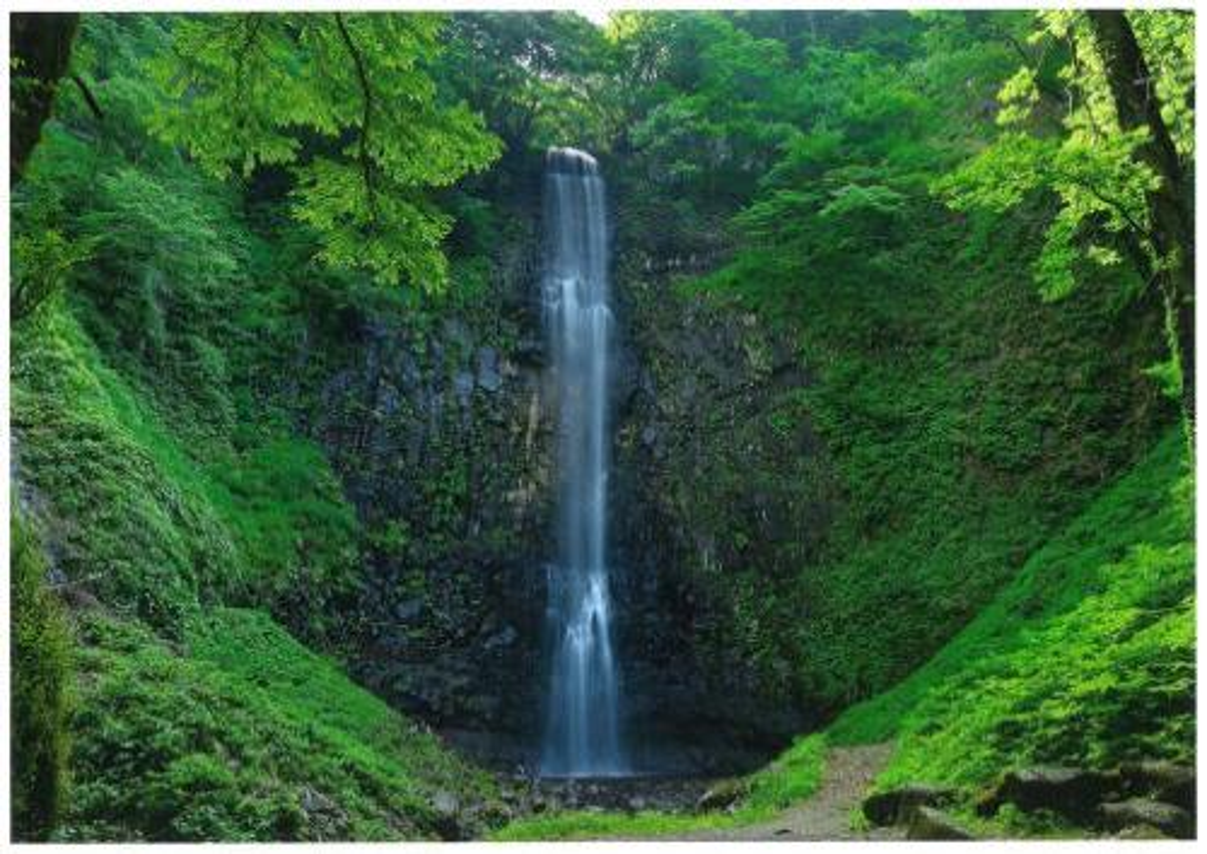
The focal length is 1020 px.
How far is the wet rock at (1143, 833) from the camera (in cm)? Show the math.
Endpoints: (1113, 835), (1170, 835)
True size ≈ 26.2 cm
Size in pixels = 1170 − 1113 = 57 px
Depth = focal length × true size / size in pixels = 1020 × 26.2 / 57 = 468.8 cm
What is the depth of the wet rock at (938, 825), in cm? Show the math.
Endpoints: (906, 834), (976, 836)
True size ≈ 36.7 cm
Size in pixels = √((976 − 906)² + (836 − 834)²) = 70 px
Depth = focal length × true size / size in pixels = 1020 × 36.7 / 70 = 534.8 cm
